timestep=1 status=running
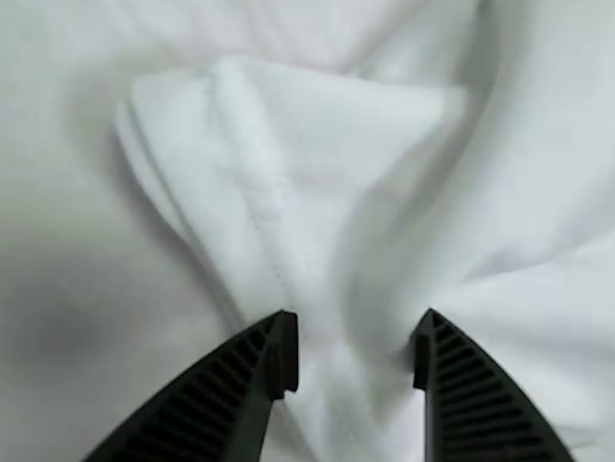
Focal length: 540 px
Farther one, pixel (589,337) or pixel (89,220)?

Pixel (589,337)

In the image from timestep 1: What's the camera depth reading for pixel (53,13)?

About 111 millimeters

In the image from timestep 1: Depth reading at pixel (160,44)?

About 119 millimeters

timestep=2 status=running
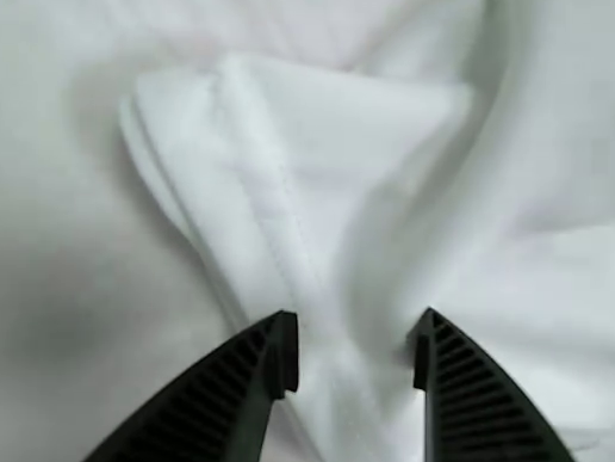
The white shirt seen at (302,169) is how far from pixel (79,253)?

About 55 millimeters

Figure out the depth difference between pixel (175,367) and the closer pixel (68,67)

About 30 millimeters

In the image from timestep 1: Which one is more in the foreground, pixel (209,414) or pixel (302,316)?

Pixel (209,414)

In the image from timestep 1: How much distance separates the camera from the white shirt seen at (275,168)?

About 124 millimeters

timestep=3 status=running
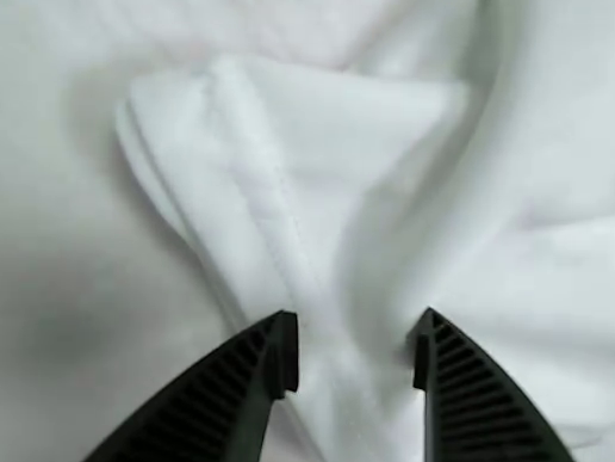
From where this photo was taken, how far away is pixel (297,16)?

About 122 millimeters

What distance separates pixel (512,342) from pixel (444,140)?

About 64 millimeters

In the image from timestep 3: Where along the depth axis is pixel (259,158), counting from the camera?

About 125 millimeters

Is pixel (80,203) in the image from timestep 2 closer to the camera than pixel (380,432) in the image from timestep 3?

Yes

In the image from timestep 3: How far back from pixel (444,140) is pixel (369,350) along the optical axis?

About 22 millimeters

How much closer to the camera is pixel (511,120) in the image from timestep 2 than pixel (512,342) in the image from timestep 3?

33 millimeters

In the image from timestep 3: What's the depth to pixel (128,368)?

About 137 millimeters

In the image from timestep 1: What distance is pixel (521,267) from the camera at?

About 140 millimeters

